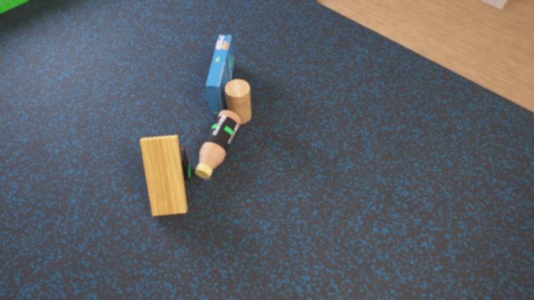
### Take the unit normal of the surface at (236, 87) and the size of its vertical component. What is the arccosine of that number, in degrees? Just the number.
0

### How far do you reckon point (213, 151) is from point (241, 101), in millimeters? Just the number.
121

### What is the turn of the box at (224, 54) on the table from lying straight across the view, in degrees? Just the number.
85

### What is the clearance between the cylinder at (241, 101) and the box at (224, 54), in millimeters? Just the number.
11

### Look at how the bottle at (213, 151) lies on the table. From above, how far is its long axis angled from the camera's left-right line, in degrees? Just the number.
72

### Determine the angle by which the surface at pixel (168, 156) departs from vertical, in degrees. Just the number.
40

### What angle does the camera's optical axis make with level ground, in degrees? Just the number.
55

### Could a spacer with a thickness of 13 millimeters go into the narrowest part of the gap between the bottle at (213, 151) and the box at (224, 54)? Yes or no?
yes

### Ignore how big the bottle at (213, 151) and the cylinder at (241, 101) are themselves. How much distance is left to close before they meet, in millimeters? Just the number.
8

